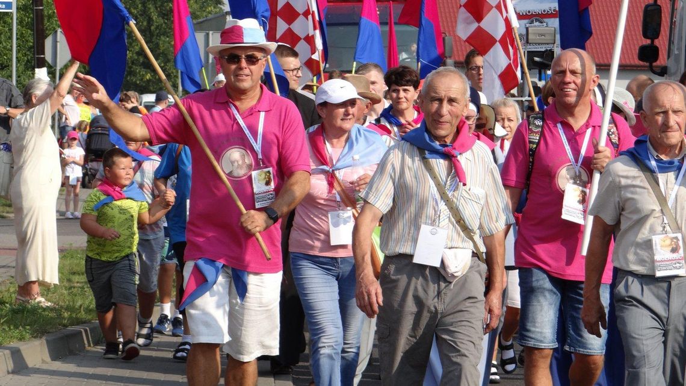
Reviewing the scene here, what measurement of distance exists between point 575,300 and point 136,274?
233 inches

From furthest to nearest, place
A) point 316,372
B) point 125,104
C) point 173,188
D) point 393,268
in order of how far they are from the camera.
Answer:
point 125,104 → point 173,188 → point 316,372 → point 393,268

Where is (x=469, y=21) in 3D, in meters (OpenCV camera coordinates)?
(1.10, -1.48, 19.16)

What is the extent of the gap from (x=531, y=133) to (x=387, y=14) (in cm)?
2046

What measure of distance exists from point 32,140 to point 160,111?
27.3ft

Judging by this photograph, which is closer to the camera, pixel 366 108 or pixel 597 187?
pixel 597 187

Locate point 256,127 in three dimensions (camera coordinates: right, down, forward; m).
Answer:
(-0.47, -0.36, 12.03)

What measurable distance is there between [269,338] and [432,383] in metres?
0.93

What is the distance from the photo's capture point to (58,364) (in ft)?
57.1

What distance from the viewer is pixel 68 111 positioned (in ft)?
165

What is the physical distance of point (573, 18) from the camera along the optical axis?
54.3 feet

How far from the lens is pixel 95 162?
4741 cm

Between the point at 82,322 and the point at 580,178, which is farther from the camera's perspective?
the point at 82,322

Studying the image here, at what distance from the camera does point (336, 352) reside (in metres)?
13.4

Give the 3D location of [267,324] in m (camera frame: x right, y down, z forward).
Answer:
(-0.41, 0.72, 12.12)

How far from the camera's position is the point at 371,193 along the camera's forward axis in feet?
36.2

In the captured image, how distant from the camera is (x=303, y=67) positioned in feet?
77.5

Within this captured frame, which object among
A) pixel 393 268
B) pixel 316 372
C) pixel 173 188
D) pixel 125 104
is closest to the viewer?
pixel 393 268

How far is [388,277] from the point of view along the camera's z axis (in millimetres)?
11046

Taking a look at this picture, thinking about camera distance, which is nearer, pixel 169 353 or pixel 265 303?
pixel 265 303

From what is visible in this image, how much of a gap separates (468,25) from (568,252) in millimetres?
6668

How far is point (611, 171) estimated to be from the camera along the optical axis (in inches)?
440

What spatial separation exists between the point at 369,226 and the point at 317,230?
9.50 ft
